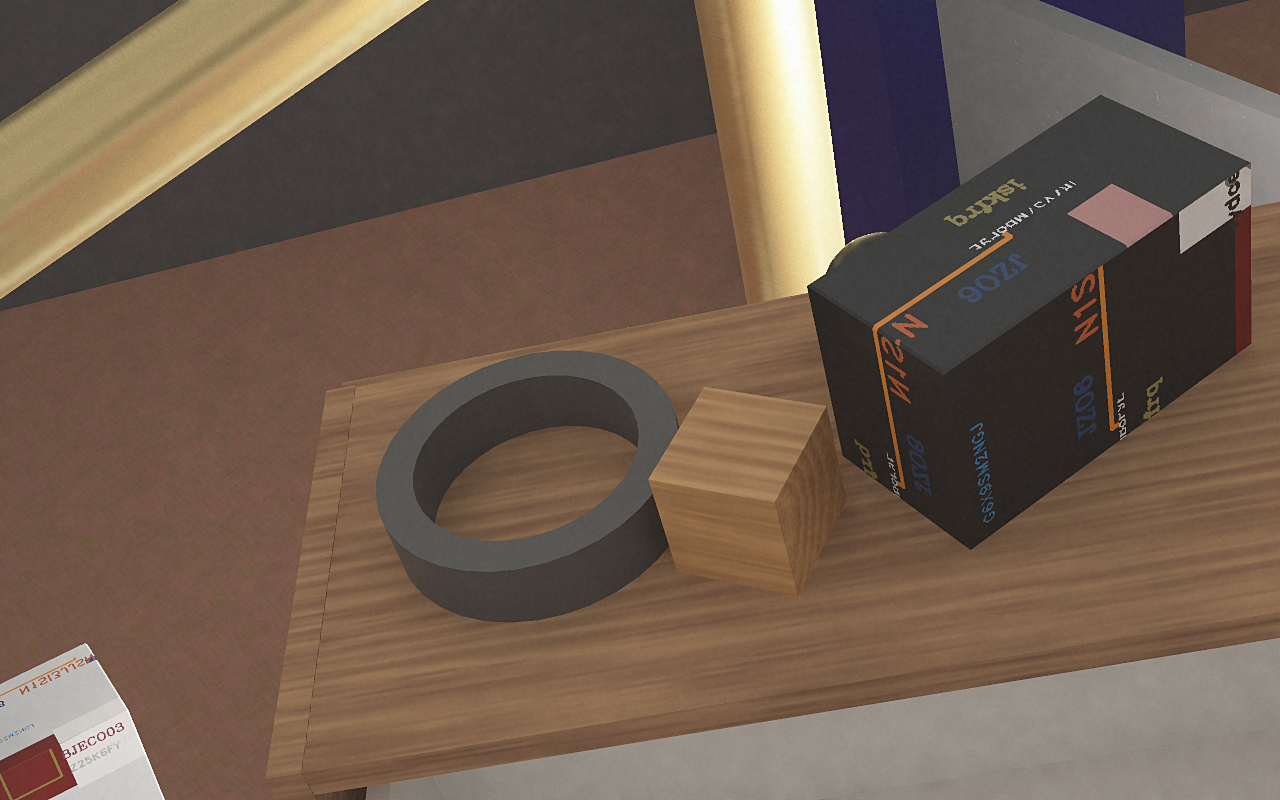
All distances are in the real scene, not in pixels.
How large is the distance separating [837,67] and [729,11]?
1.235 meters

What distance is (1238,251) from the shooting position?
1.824 ft

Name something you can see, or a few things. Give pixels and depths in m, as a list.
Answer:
- box [1037,314]: 0.512 m
- cube [749,489]: 0.529 m

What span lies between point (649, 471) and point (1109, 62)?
0.752m

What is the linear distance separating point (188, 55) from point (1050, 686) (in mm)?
434

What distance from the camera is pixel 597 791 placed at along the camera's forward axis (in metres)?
0.632

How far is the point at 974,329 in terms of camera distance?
0.510m

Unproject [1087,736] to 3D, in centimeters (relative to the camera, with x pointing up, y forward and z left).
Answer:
(-11.5, 61.8, -15.3)

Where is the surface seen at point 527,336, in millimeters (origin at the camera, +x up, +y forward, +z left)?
(102, 2918, 181)

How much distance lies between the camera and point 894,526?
56.2cm

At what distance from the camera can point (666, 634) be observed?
21.69 inches

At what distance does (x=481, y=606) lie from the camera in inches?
22.32

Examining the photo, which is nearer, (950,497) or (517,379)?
(950,497)

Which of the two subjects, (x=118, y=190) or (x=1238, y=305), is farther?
(x=118, y=190)

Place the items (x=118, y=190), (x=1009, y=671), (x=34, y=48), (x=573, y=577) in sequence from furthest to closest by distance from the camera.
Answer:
(x=34, y=48), (x=118, y=190), (x=573, y=577), (x=1009, y=671)

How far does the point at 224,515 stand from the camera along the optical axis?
9.061 ft

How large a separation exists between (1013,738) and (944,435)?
5.87 inches

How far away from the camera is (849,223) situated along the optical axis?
2.280m
